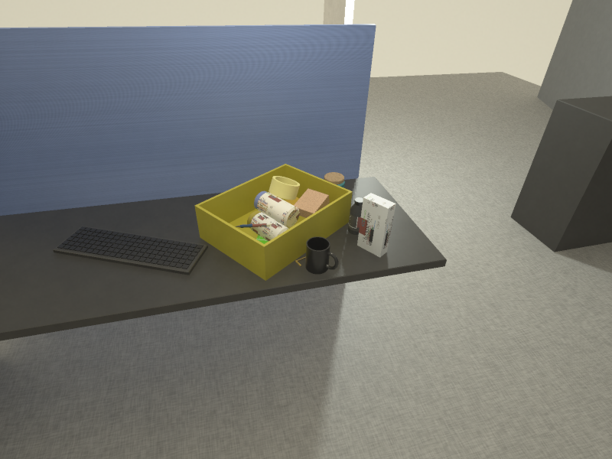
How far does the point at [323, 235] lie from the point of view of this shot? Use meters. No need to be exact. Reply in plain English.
It's roughly 1.2 metres from the lens.
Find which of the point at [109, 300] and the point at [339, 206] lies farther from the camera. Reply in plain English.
the point at [339, 206]
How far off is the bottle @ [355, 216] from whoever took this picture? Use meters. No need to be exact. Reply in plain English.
The bottle @ [355, 216] sits about 1.2 metres away.
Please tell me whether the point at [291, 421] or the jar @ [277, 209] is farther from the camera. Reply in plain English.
The point at [291, 421] is further.
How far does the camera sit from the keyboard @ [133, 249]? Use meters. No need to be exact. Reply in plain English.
Roughly 1.1 metres from the viewpoint.
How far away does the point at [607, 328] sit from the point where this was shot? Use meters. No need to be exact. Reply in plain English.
The point at [607, 328] sits about 1.9 metres away.
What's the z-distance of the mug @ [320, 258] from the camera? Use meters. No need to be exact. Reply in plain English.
1.1 metres, roughly.
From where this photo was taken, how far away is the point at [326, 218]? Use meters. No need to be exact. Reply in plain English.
1.2 metres.
